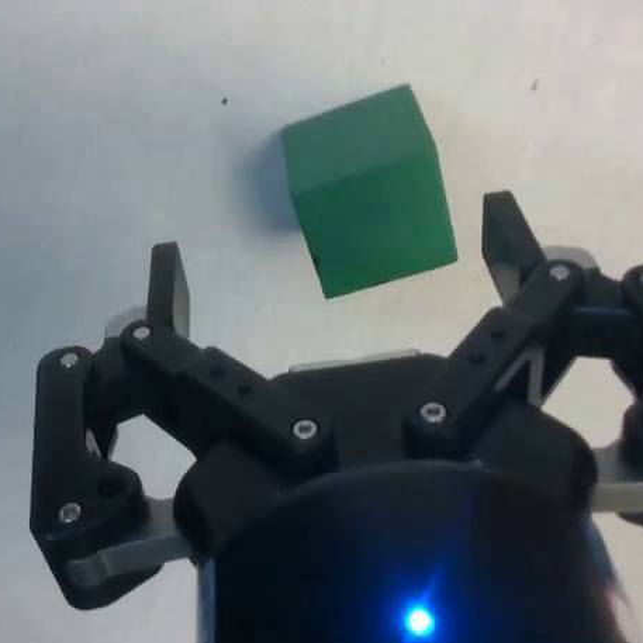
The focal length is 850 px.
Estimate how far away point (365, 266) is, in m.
0.308
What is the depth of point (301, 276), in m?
0.371
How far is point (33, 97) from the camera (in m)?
0.319
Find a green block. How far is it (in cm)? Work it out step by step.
Location: (370, 190)
Opposite edges: (342, 107), (399, 278)
Apparent size = sqrt((399 - 342)^2 + (278 - 107)^2) = 180 px
True size: about 6.5 cm
Distance = focal length * true size / apparent size = 850 * 6.5 / 180 = 30.7 cm
